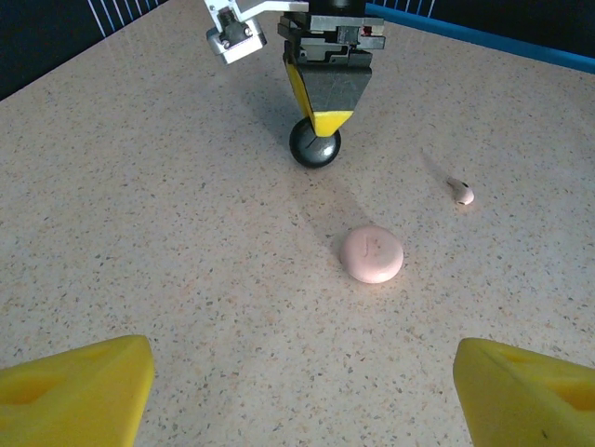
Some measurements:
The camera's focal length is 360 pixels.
[INFO] point (152, 127) depth estimate: 391 mm
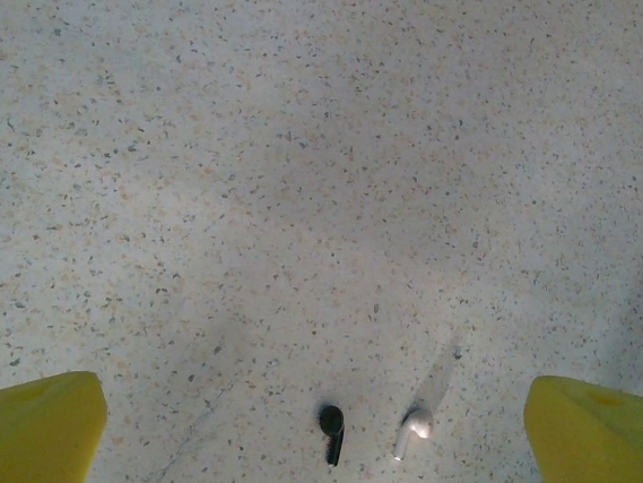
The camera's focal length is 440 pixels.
[INFO] the black earbud at (332, 428) depth estimate: 241 mm
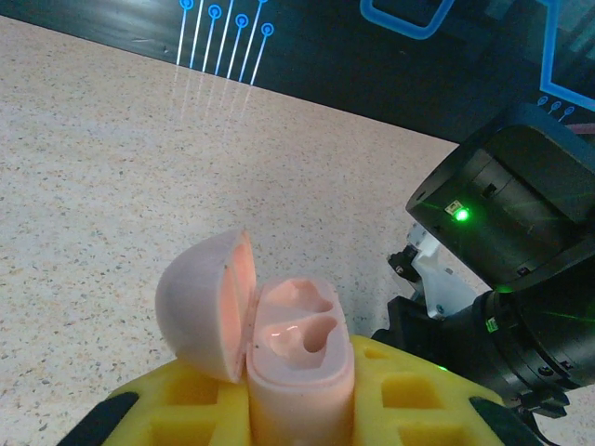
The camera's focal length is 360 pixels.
[INFO] point (561, 261) depth estimate: 146 mm
